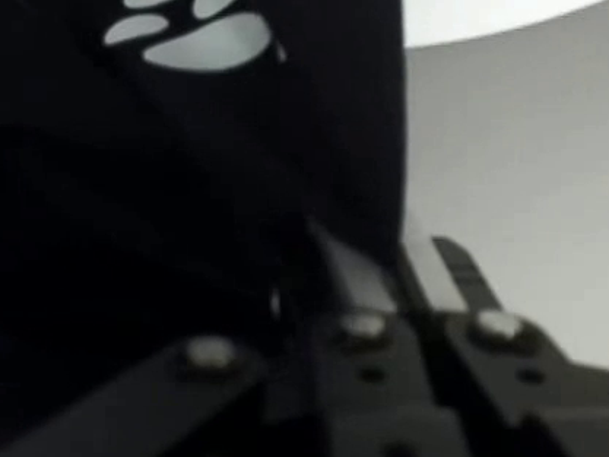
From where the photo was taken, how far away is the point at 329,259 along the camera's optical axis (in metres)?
0.16

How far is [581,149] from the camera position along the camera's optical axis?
1099 mm

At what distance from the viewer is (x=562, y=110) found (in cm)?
114.0

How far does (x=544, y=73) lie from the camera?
3.873 feet

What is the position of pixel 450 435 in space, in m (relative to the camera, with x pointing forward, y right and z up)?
(0.105, 0.013, -0.019)

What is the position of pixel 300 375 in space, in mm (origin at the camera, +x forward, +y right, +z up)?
(130, -1, -17)

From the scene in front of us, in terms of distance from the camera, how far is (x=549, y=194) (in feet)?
3.51

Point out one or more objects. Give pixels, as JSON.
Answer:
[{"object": "black t-shirt", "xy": [133, 133]}]

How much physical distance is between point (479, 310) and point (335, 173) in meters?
0.04

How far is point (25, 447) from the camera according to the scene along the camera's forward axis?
0.10 m

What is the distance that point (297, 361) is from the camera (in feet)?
0.44

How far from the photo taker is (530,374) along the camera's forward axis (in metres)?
0.13
